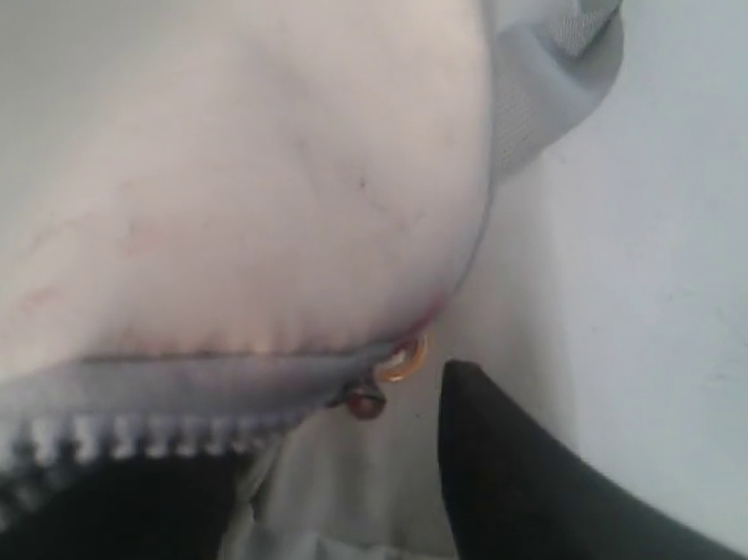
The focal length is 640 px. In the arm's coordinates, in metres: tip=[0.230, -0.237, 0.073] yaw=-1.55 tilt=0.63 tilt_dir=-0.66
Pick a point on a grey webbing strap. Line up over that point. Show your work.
Grey webbing strap: pixel (557, 64)
Spot straight below the gripper: (242, 376)
Offset right in the picture ≈ 0.108 m
Offset up in the picture ≈ 0.102 m
Picture right, in the arm's axes = (cos(yaw), sin(yaw)) = (cos(-1.55), sin(-1.55)) = (0.021, -1.000)
Picture up, in the arm's axes = (-sin(yaw), cos(yaw)) = (1.000, 0.021)
Move = offset right × picture right + offset up × picture up = 0.108 × (0.021, -1.000) + 0.102 × (1.000, 0.021) = (0.104, -0.106) m
Goal = tip + move = (0.230, -0.237) + (0.104, -0.106) = (0.334, -0.343) m
Distance to move = √(0.104² + (-0.106)²) = 0.148 m
Lined up before the move (within 0.02 m)? 0.148 ≥ 0.02, so no
